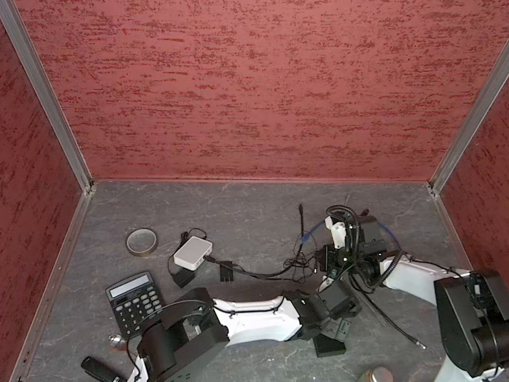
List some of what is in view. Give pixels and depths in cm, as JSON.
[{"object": "black power adapter with cable", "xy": [181, 277], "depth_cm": 98.6}, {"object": "brown tape roll", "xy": [140, 242], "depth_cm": 108.1}]
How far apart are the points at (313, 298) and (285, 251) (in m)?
0.366
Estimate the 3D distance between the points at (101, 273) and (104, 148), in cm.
40.9
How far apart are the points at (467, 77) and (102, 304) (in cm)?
114.2
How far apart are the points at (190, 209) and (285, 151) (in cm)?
35.5
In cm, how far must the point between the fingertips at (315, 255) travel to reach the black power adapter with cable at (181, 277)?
36.5
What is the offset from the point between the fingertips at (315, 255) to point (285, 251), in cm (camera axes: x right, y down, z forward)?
-7.1, -0.1, 8.6
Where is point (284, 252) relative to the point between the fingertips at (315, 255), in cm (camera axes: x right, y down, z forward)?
-7.4, 0.0, 8.9
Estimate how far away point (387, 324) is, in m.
0.925
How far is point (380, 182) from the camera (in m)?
1.275
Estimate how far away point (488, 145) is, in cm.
103.2
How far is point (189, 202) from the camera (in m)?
1.186
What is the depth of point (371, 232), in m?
0.786
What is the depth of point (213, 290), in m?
0.979
